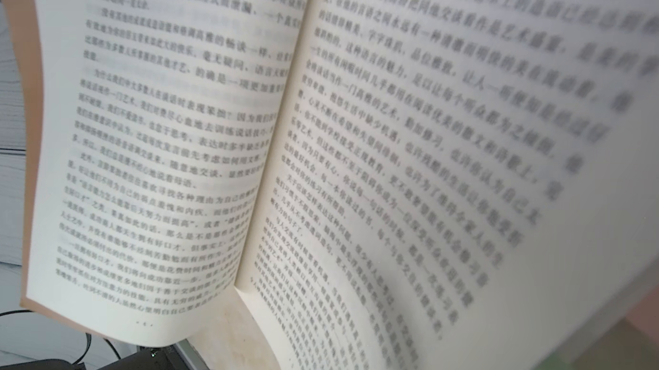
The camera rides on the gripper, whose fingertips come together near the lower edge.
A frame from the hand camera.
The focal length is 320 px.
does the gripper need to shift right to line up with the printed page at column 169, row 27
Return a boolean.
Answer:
False
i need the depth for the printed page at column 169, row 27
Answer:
4.5 inches.
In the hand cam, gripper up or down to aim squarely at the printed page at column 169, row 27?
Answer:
Up.
